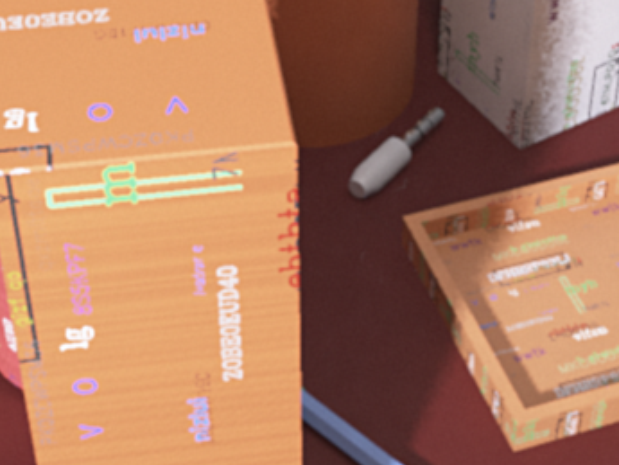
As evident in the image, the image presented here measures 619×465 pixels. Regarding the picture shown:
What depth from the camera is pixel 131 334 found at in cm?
42.4

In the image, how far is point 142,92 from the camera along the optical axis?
1.319ft

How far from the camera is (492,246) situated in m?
0.67

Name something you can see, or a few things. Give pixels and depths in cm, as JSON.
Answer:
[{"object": "tray", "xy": [601, 297], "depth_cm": 64.9}]

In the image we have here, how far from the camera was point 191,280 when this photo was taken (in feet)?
1.36

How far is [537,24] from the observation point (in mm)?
670

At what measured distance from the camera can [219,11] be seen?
424 mm

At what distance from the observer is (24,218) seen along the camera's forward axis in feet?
1.29

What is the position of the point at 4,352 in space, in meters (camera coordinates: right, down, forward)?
(-0.106, 0.042, 0.609)

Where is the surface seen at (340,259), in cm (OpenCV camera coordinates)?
(1.2, 1.0, 66.9)

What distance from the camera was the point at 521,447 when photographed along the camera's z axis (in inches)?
23.66
